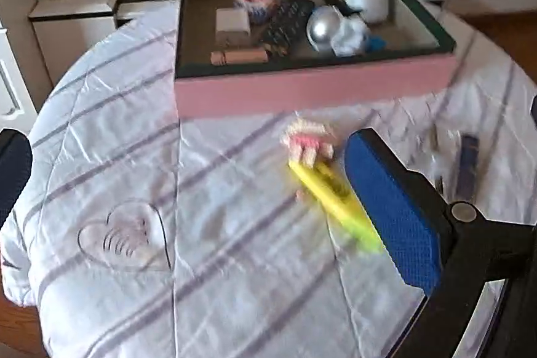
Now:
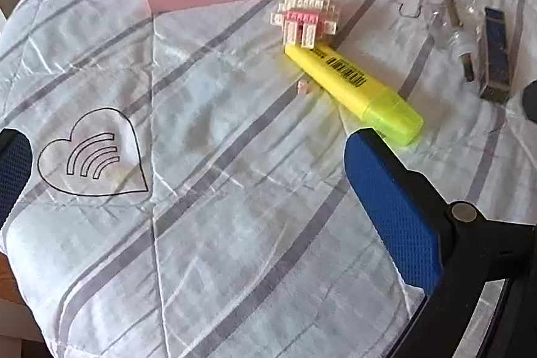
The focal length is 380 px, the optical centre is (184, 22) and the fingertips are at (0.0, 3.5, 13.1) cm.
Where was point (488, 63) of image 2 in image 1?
[456, 185]
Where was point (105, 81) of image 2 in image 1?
[138, 177]
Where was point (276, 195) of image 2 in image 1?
[271, 279]
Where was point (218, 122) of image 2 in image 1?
[229, 219]
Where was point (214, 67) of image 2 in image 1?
[229, 175]
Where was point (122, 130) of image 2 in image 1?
[151, 219]
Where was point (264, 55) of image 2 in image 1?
[272, 167]
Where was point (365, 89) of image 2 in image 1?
[349, 204]
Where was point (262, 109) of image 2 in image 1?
[266, 212]
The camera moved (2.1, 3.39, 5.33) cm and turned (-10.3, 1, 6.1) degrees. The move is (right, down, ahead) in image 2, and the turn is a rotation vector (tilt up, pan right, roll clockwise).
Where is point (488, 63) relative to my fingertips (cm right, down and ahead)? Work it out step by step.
In image 1: (456, 185)
Lens distortion: too large to triangulate
Depth by eye ~ 18.4 cm
Right of the camera ~ 19.5 cm
Down from the camera ~ 2.6 cm
Offset = (right, down, depth) - fingertips = (19.5, 2.6, 18.4) - (0.0, 3.5, 13.1) = (19.5, -0.9, 5.3) cm
Between the fingers? no
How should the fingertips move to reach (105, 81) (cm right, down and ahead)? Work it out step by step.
In image 1: (138, 177)
Lens distortion: small
Without the rotation = (138, 177) rotated by (10.3, -1, -6.1) degrees = (146, 106)
Parallax in x = 146 - 105 = 41 px
Pixels from centre = 146 - 184 = -38 px
Depth = (focal length * move right - pixels from centre * move ahead) / parallax = (380 * 2.1 - (-38) * 5.33) / 41 = (798 - (-202.54)) / 41 = 1000.54 / 41 = 24.4 cm
Right of the camera ~ -5.2 cm
Down from the camera ~ 3.9 cm
Offset = (right, down, depth) - fingertips = (-5.2, 3.9, 24.4) - (0.0, 3.5, 13.1) = (-5.2, 0.4, 11.3) cm
Between the fingers? no
